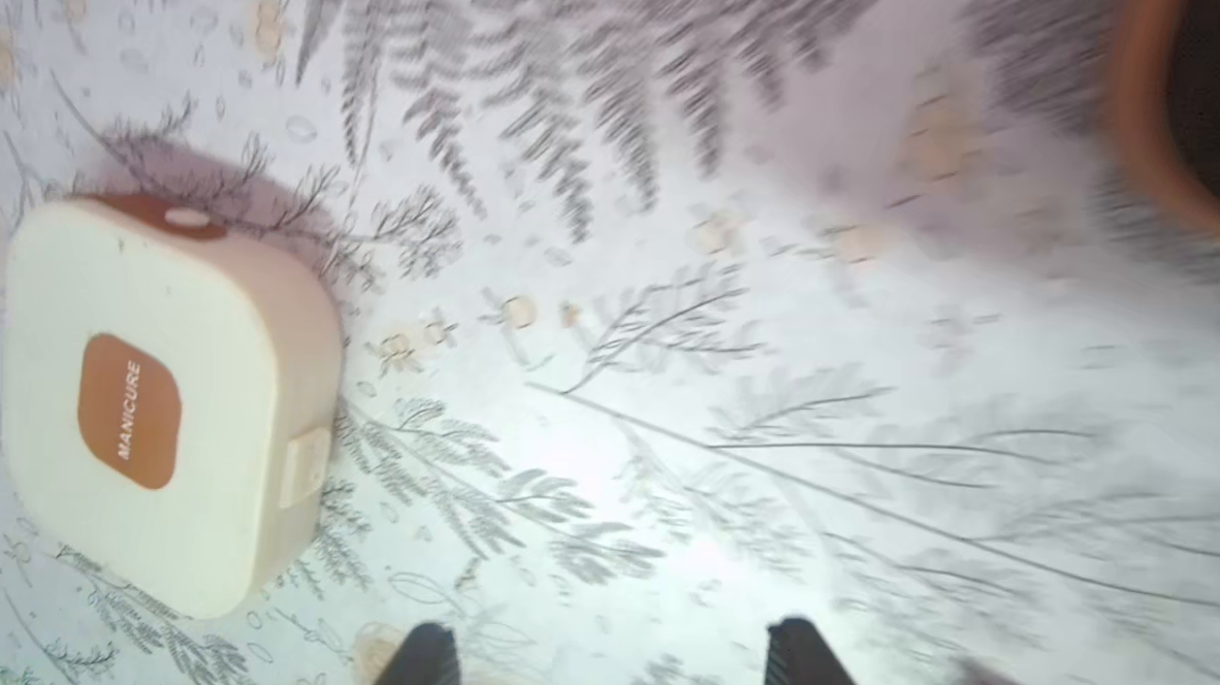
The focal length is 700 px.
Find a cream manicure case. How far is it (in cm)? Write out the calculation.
Position in the image: (174, 339)
Endpoints: (164, 603), (177, 208)
Apparent size = sqrt((177 - 164)**2 + (603 - 208)**2) = 395 px
True size ~ 11.5 cm
Distance = focal length * true size / apparent size = 700 * 11.5 / 395 = 20.4 cm
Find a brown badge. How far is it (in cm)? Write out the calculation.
Position in the image: (132, 403)
Endpoints: (122, 472), (136, 347)
Apparent size = sqrt((136 - 122)**2 + (472 - 347)**2) = 126 px
True size ~ 3.9 cm
Distance = focal length * true size / apparent size = 700 * 3.9 / 126 = 21.7 cm
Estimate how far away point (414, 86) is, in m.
0.194
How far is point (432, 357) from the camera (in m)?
0.205
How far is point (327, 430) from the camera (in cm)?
21.2
